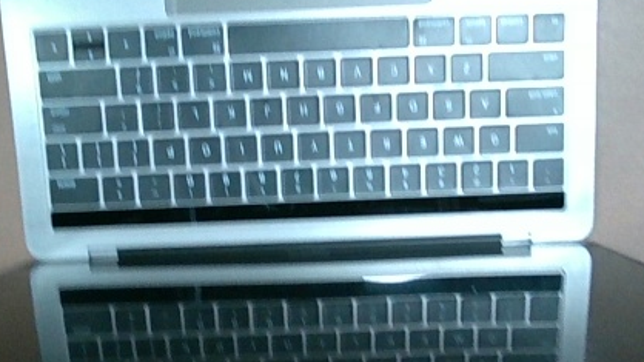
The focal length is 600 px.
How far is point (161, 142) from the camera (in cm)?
30.8
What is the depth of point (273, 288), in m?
0.276
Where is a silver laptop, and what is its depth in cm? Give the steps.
Location: (271, 50)
Endpoints: (6, 57), (595, 57)
Apparent size = 595 - 6 = 589 px
Real size: about 30.0 cm
Depth = focal length * real size / apparent size = 600 * 30.0 / 589 = 30.6 cm
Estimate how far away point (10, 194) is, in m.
0.318
